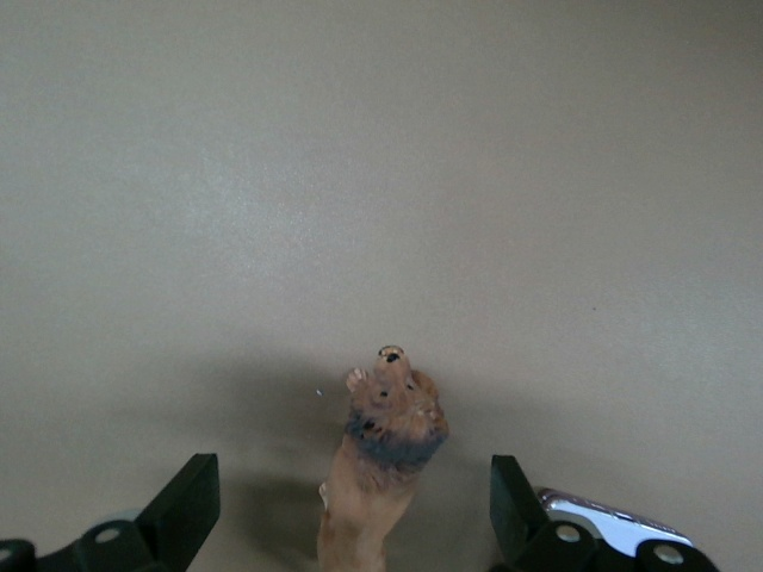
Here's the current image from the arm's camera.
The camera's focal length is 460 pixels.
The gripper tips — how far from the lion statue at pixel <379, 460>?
0.9 centimetres

